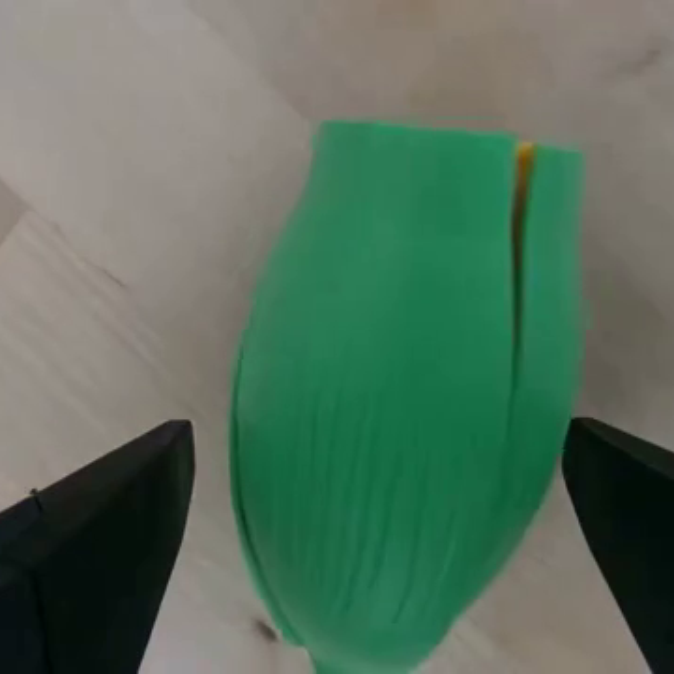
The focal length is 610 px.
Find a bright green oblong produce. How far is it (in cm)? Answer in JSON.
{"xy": [405, 377], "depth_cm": 8.0}
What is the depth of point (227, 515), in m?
0.125
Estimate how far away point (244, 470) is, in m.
0.093
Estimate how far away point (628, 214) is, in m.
0.103
